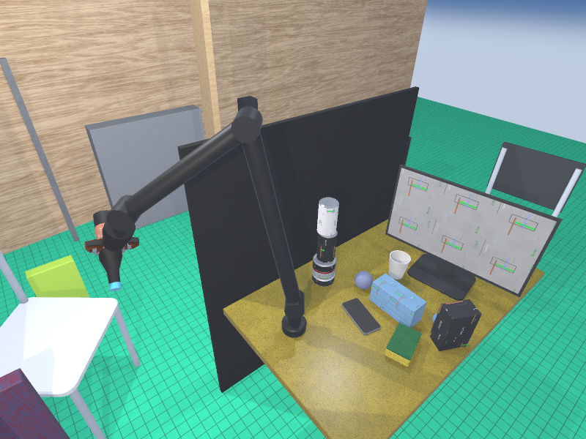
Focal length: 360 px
Checking: how far is the ball at pixel x=363, y=280 from my camera right now, in centimeters? Answer in JSON.
Answer:
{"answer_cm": 129}
Using depth, how far is the ball at pixel x=363, y=280 from the phone at pixel x=360, y=316, in centimeters? Answer in JSON.
Answer:
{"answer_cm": 14}
Which is nearest the camera out of pixel x=1, y=38 and the phone at pixel x=360, y=316? Answer in JSON.
Answer:
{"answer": "phone at pixel x=360, y=316"}
What's the range from the camera to the monitor at pixel x=466, y=234, in centimeters? Answer in JSON.
Answer:
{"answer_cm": 125}
Order the can at pixel x=327, y=216 and pixel x=252, y=279 by distance to the camera: which is closest? Answer in JSON.
Answer:
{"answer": "can at pixel x=327, y=216"}
